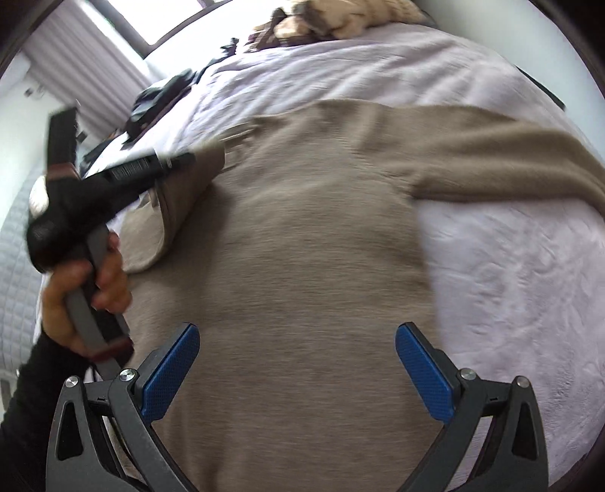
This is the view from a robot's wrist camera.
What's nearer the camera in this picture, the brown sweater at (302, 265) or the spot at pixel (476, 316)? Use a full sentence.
Comparing the brown sweater at (302, 265) and the spot at pixel (476, 316), the smaller distance from the camera belongs to the spot at pixel (476, 316).
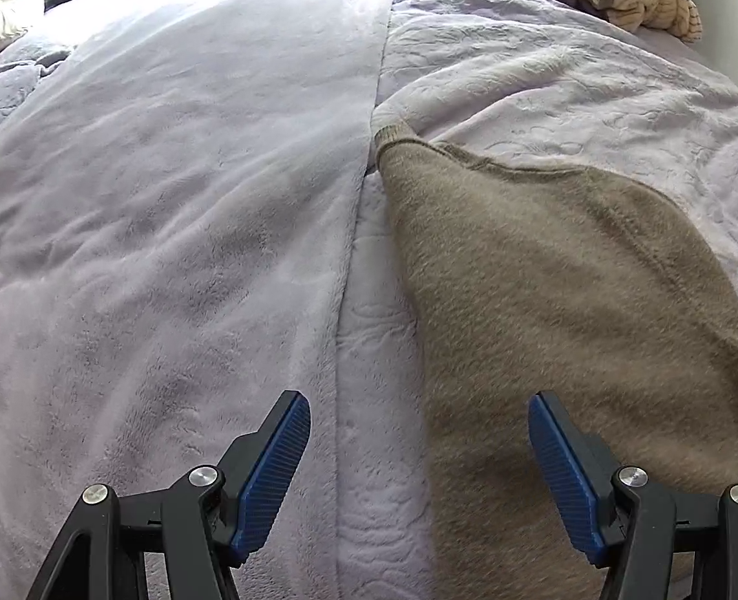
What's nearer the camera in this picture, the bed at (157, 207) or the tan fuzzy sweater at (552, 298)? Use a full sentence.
Comparing the bed at (157, 207) and the tan fuzzy sweater at (552, 298), the smaller distance from the camera belongs to the tan fuzzy sweater.
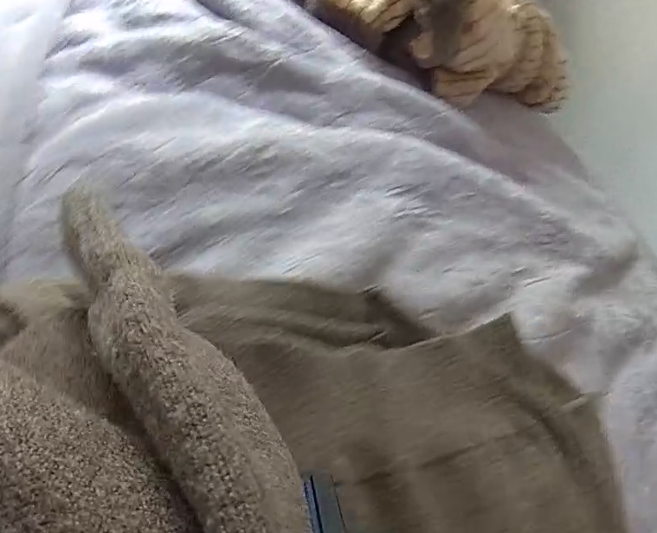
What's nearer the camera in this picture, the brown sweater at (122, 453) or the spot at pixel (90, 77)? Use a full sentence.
Comparing the brown sweater at (122, 453) and the spot at pixel (90, 77), the smaller distance from the camera belongs to the brown sweater at (122, 453).
